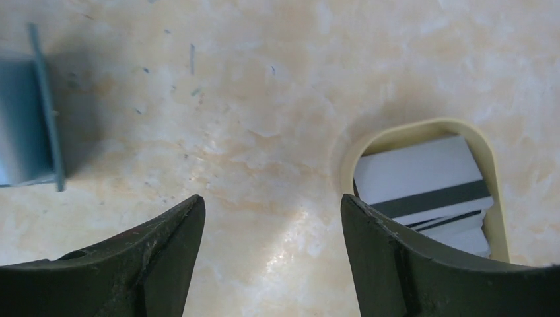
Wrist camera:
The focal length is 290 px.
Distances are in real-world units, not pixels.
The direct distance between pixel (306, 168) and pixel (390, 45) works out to 12 cm.
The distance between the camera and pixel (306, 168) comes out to 24 cm.
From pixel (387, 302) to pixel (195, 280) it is 20 cm.
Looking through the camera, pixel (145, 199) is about 24 cm away.
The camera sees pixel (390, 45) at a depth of 23 cm.
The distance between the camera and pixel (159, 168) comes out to 24 cm.
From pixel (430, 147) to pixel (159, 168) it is 22 cm.
